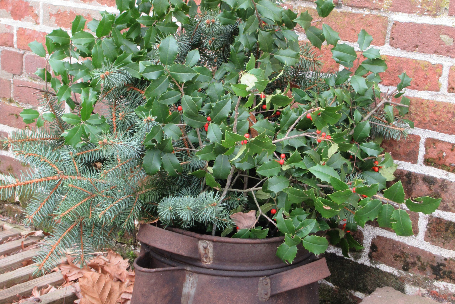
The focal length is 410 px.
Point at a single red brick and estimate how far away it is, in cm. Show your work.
Pixel: (352, 24)
Opposite edges: (294, 11), (386, 31)
Apparent size = sqrt((386 - 294)^2 + (31 - 11)^2) = 94 px
Physical size: about 21.1 cm
Distance from the camera = focal length * physical size / apparent size = 410 * 21.1 / 94 = 92.0 cm
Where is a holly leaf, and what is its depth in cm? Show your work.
Pixel: (423, 204)
Opposite edges: (406, 205), (440, 203)
Apparent size = sqrt((440 - 406)^2 + (205 - 203)^2) = 34 px
Physical size: about 5.1 cm
Distance from the camera = focal length * physical size / apparent size = 410 * 5.1 / 34 = 61.5 cm
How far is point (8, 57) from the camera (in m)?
1.308
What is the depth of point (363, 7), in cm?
91.5
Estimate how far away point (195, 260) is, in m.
0.673
